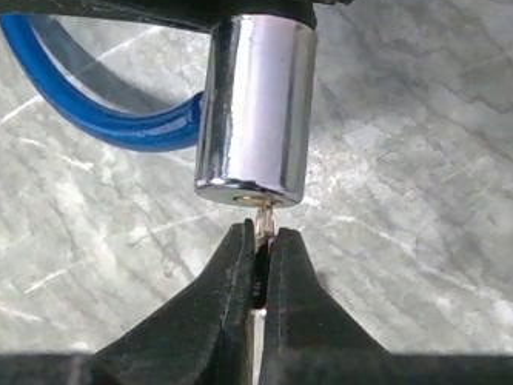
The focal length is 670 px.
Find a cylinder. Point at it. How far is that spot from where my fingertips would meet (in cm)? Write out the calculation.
Where the fingertips would meet: pixel (266, 244), depth ~ 14.9 cm
Cylinder: pixel (250, 167), depth ~ 14.2 cm
Ahead = object depth - fingertip depth = 14.2 - 14.9 = -0.7 cm
Right of the fingertips ~ -0.3 cm
Down from the fingertips ~ -1.7 cm
Distance = sqrt(ahead**2 + right**2 + down**2) = sqrt((-0.7)**2 + (-0.3)**2 + (-1.7)**2) = 1.9 cm
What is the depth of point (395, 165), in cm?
22.0
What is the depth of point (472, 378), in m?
0.033
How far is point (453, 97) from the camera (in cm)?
20.9
